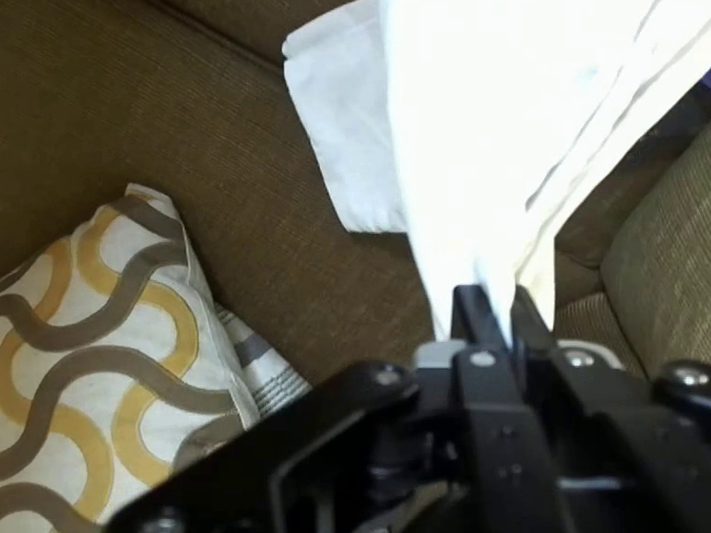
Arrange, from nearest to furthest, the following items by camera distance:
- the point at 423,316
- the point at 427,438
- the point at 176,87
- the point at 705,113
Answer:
the point at 427,438, the point at 705,113, the point at 176,87, the point at 423,316

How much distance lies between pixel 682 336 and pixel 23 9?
0.565 metres

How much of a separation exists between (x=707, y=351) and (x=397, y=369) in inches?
15.61

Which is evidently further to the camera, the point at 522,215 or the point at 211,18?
the point at 211,18

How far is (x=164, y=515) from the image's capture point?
0.088m

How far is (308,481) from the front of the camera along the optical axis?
9.9 centimetres

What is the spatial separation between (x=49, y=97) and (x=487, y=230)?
21.31 inches

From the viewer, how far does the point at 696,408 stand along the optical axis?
113mm

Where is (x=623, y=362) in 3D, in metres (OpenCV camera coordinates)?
(0.225, 0.081, 0.565)

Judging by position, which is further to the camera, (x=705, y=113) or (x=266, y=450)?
(x=705, y=113)

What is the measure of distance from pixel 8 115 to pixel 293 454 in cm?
61.7

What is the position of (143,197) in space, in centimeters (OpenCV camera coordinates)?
(-19.5, -6.3, 62.6)

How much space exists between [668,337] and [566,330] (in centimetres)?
14.1

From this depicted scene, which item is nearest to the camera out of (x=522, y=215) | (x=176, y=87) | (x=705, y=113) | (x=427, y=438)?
(x=427, y=438)

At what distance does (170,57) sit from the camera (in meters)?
0.559

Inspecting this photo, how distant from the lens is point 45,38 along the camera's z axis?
562mm

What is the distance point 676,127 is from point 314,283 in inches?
13.92

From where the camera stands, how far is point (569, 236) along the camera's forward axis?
1.951 feet

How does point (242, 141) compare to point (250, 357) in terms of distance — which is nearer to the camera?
point (242, 141)

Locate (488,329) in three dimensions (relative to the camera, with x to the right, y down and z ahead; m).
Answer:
(0.028, 0.013, 0.143)

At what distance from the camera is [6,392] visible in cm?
58.2

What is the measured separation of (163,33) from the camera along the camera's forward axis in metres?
0.549

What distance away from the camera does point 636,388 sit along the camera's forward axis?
0.121 m
